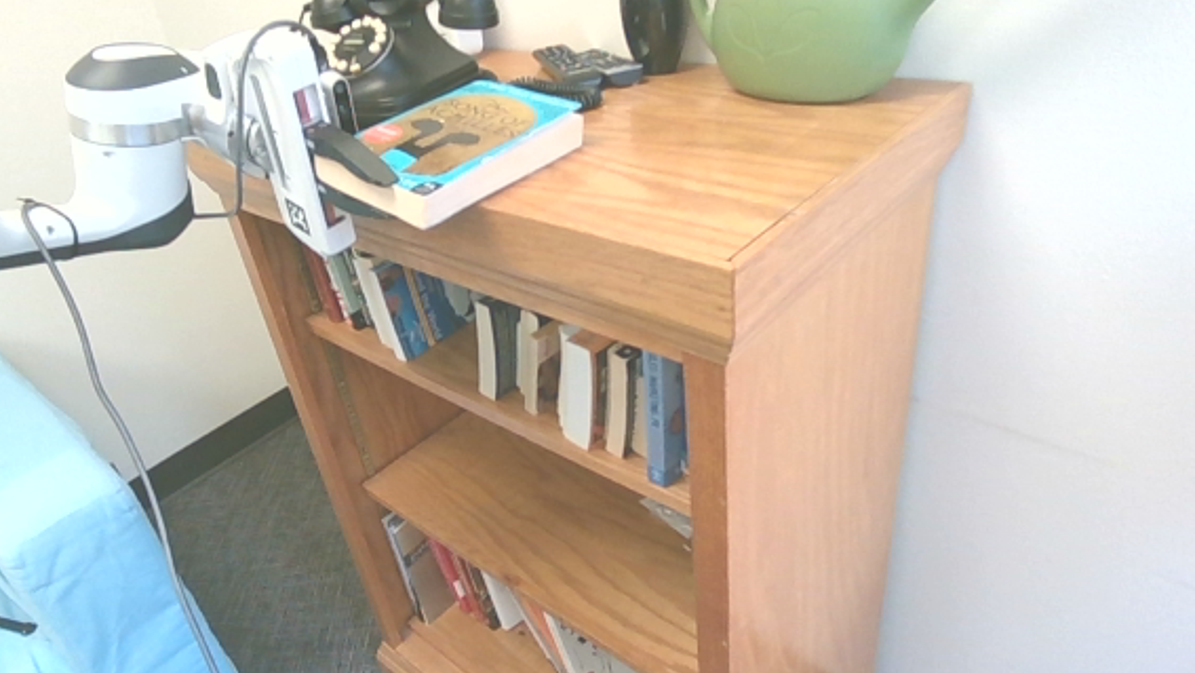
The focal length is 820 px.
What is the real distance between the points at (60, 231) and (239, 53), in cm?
21.5
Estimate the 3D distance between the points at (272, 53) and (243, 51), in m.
0.033
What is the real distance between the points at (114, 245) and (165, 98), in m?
0.140
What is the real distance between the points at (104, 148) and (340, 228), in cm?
20.9
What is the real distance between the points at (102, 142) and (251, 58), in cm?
16.7
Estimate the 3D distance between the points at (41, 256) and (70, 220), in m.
0.043
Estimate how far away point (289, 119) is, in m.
0.666
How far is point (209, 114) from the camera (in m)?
0.728
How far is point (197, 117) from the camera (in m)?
0.741
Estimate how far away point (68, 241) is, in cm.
69.7
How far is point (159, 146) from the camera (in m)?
0.725
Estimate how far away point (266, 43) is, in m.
0.646
